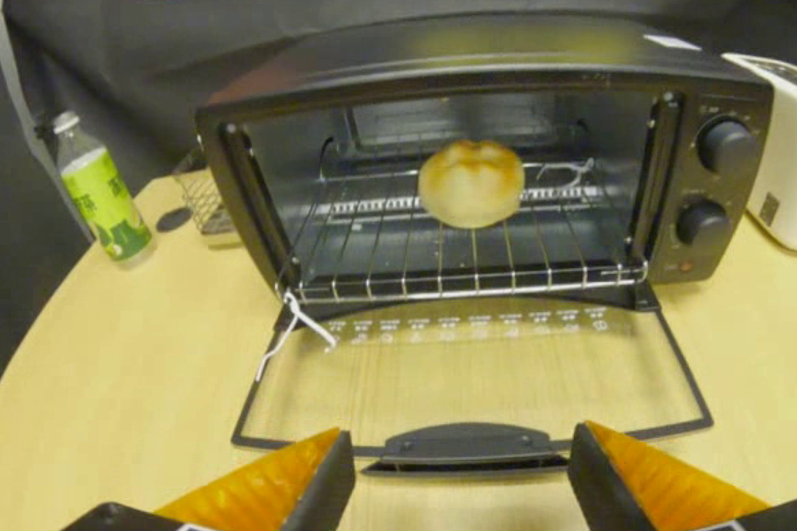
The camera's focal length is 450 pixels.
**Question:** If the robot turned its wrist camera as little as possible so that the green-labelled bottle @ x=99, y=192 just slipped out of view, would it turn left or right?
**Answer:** right

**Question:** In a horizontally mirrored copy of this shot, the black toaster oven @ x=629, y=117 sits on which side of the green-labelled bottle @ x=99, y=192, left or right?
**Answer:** left

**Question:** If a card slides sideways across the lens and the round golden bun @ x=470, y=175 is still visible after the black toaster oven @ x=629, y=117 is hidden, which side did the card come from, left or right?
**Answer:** right

